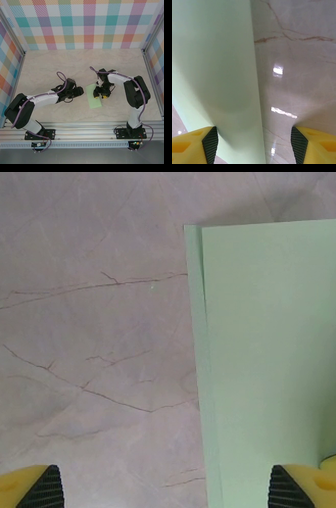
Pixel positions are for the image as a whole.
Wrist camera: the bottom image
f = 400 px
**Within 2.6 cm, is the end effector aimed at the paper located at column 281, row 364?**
No.

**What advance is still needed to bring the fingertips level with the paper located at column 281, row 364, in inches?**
About 4.0 in, forward only.

